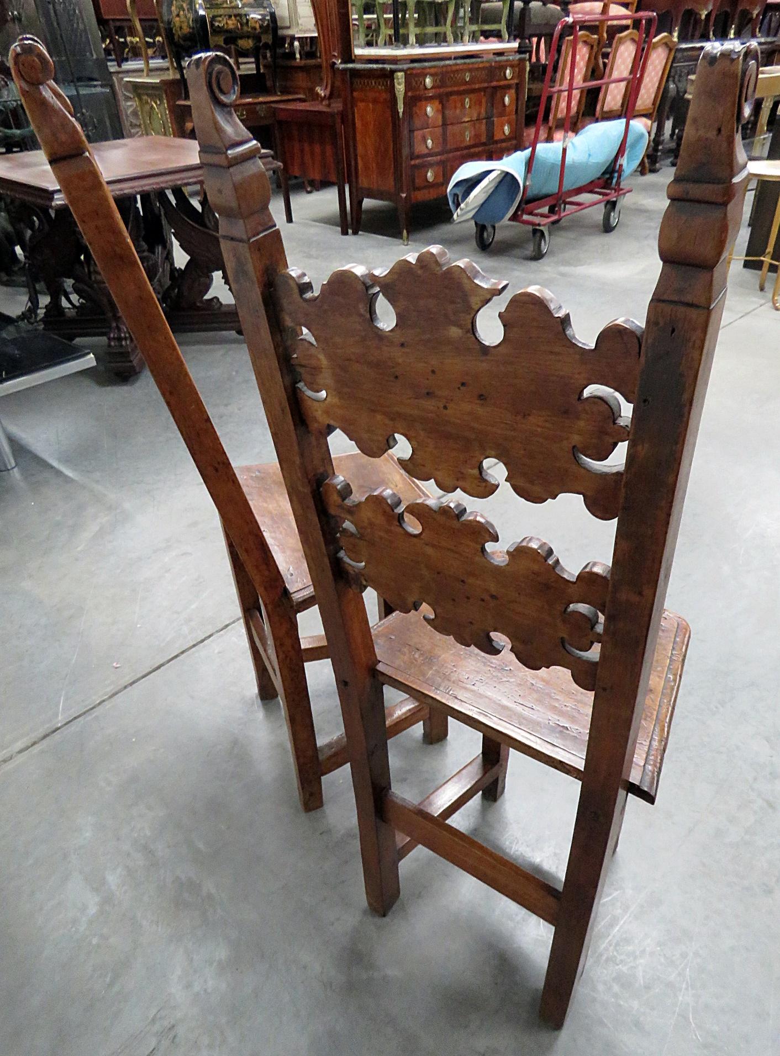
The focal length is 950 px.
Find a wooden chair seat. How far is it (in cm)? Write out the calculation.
Pixel: (528, 695)
Endpoints: (378, 661), (670, 727)
Span in the image = √((670 − 378)² + (727 − 661)²) = 299 px
Actual span ≈ 41.4 cm
Distance = focal length × actual span / span in the image = 950 × 41.4 / 299 = 131.5 cm
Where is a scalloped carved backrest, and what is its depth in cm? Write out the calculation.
Pixel: (456, 437)
Endpoints: (383, 272), (585, 688)
Span in the image = √((585 − 383)² + (688 − 272)²) = 462 px
Actual span ≈ 47.6 cm
Distance = focal length × actual span / span in the image = 950 × 47.6 / 462 = 97.9 cm
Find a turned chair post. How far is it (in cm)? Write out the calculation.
Pixel: (652, 473)
Endpoints: (556, 1020), (733, 52)
Span in the image = √((733 − 556)² + (1020 − 52)²) = 984 px
Actual span ≈ 89.1 cm
Distance = focal length × actual span / span in the image = 950 × 89.1 / 984 = 86.0 cm
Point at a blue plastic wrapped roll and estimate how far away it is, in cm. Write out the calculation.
Pixel: (509, 173)
Endpoints: (449, 205), (646, 133)
Span in the image = √((646 − 449)² + (205 − 133)²) = 210 px
Actual span ≈ 104.6 cm
Distance = focal length × actual span / span in the image = 950 × 104.6 / 210 = 473.2 cm
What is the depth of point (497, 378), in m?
0.898
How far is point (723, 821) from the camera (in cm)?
176.9
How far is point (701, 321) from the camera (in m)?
0.788
